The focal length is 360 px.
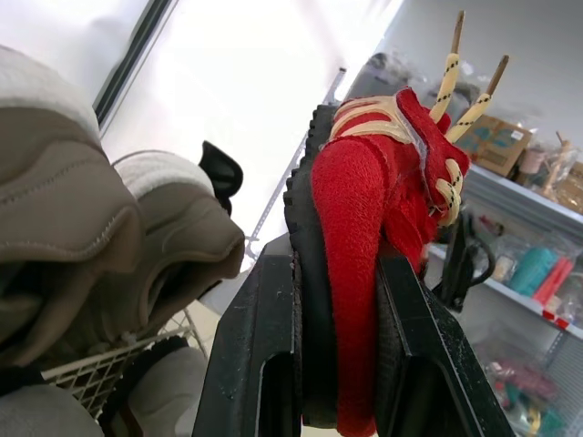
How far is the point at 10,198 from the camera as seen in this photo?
0.119 meters

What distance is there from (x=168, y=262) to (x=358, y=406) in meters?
0.169

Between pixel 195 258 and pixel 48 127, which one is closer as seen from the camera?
pixel 48 127

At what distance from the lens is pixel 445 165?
0.355ft

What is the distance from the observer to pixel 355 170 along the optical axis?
80 mm

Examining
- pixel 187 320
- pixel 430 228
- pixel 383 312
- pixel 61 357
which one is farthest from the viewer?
pixel 187 320

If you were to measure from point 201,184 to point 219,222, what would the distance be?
0.143 ft

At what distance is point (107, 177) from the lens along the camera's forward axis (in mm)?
141

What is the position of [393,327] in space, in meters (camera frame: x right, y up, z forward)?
(0.017, -0.019, 0.063)

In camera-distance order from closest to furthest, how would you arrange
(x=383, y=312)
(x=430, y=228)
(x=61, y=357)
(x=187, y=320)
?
(x=383, y=312), (x=430, y=228), (x=61, y=357), (x=187, y=320)

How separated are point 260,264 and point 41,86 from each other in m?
0.142

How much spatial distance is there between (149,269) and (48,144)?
94mm

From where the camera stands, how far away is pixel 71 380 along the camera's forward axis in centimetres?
19.6

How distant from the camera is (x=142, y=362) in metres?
0.228

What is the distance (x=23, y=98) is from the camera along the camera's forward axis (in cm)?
14.0

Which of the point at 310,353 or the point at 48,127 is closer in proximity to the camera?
the point at 310,353

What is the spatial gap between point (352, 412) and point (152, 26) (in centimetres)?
103.8

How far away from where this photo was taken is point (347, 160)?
0.270 feet

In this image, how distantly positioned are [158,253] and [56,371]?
0.077 meters

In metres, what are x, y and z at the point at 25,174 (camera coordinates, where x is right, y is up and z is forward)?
(-0.094, 0.016, 0.125)

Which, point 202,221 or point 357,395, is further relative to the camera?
point 202,221

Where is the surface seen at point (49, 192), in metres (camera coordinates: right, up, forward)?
(-0.085, 0.009, 0.123)

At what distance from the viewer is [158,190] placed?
236 millimetres
